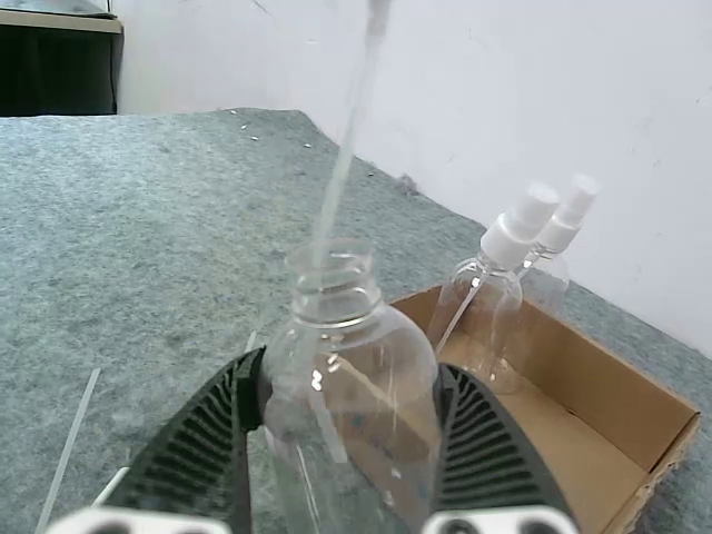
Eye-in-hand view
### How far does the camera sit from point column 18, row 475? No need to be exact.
0.22 metres

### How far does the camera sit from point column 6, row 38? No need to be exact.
1.04 metres

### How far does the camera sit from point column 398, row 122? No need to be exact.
0.61 metres

